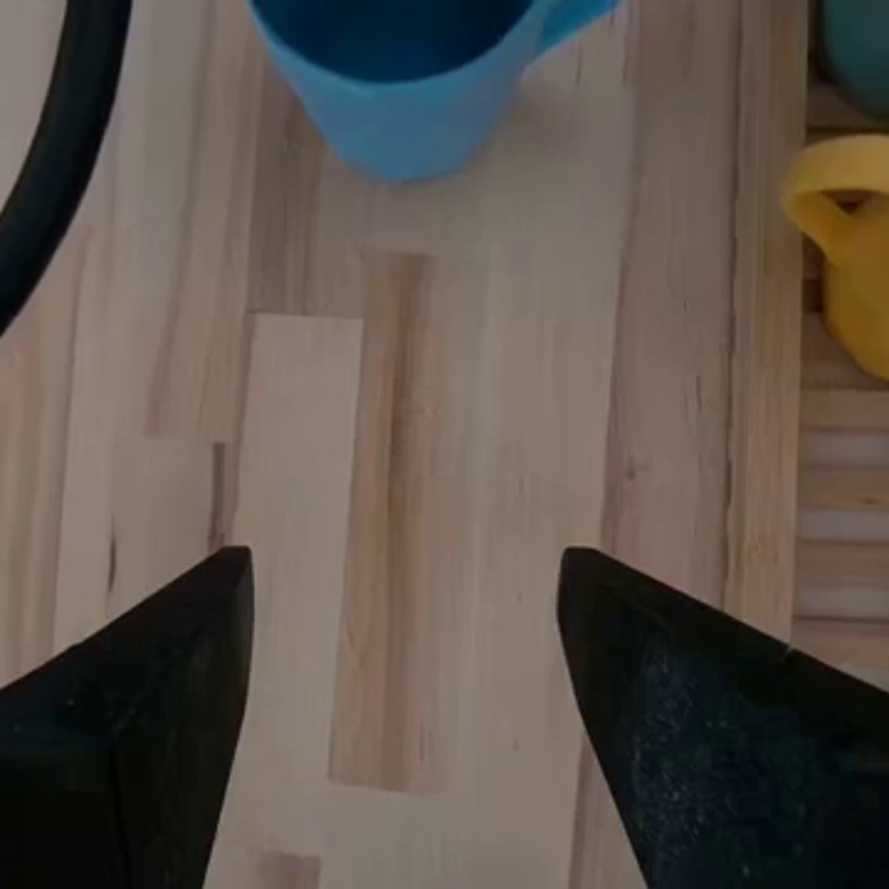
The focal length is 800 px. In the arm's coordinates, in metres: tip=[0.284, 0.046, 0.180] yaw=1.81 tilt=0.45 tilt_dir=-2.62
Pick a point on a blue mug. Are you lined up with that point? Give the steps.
Blue mug: pixel (393, 87)
Spot straight below the gripper: (448, 545)
Error right in the picture ≈ -0.010 m
Error up in the picture ≈ 0.120 m
Picture right, in the arm's axes = (cos(yaw), sin(yaw)) = (cos(1.81), sin(1.81)) = (-0.237, 0.972)
Picture up, in the arm's axes = (-sin(yaw), cos(yaw)) = (-0.972, -0.237)
Move = error right · picture right + error up · picture up = -0.010 · (-0.237, 0.972) + 0.120 · (-0.972, -0.237) = (-0.114, -0.038) m
Goal = tip + move = (0.284, 0.046) + (-0.114, -0.038) = (0.170, 0.008) m
Length of the move = √((-0.114)² + (-0.038)²) = 0.120 m
Lined up (within 0.02 m)? 0.120 ≥ 0.02, so no
